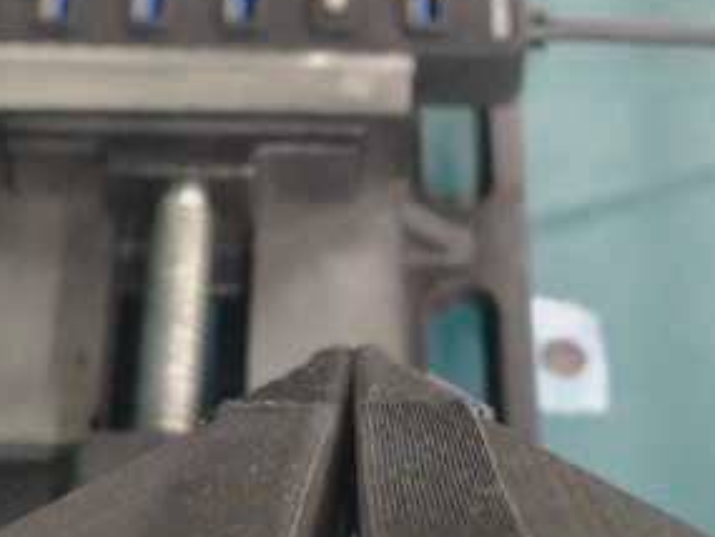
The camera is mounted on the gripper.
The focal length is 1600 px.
- What's the distance between the hub located at 166,1 and the spot at pixel 257,319? If something is missing from the image, reply missing.
- 7.5 cm
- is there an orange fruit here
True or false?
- false
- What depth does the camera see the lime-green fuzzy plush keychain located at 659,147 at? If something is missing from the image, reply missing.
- missing
